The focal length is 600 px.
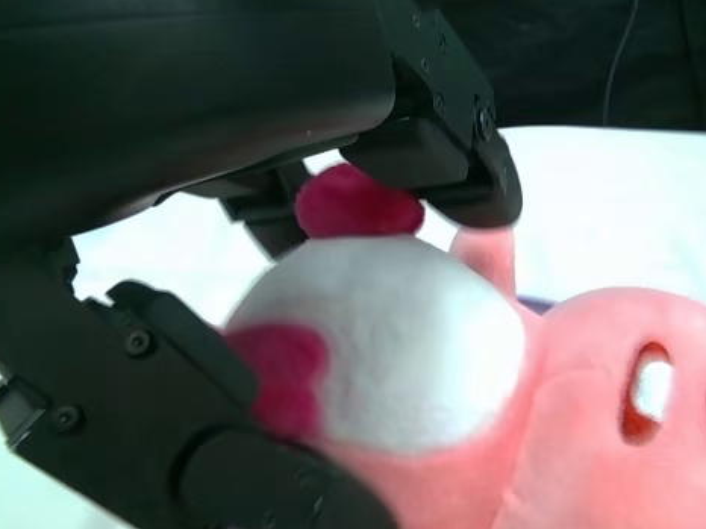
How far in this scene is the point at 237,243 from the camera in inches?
13.73

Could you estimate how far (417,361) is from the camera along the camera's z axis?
5.44 inches

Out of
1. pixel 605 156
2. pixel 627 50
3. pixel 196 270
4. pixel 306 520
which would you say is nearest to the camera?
pixel 306 520

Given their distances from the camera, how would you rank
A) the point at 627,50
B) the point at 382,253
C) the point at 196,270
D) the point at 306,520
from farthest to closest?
the point at 627,50 > the point at 196,270 > the point at 382,253 > the point at 306,520

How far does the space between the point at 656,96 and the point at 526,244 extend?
47.7 cm

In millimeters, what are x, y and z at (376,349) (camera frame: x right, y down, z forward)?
(6, 20, 138)

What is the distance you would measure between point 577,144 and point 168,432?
0.429m

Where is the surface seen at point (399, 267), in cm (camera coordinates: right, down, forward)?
(1.2, 0.1, 15.0)

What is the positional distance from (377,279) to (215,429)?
5.7 centimetres

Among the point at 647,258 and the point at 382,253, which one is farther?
the point at 647,258

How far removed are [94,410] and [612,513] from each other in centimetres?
10.5

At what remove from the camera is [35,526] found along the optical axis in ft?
0.703

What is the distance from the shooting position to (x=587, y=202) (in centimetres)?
39.2

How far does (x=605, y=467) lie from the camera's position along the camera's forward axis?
0.131 meters

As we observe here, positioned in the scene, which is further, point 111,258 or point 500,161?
point 111,258

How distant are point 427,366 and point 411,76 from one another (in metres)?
0.065

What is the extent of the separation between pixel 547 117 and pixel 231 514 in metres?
0.701

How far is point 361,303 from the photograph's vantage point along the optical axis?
143mm

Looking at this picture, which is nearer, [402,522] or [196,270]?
[402,522]

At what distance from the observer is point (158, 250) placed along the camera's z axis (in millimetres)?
340

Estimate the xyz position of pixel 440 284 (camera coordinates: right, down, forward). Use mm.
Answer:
(22, 5, 149)

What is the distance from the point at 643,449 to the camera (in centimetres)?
13.2

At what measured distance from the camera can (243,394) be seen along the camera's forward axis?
0.111 metres
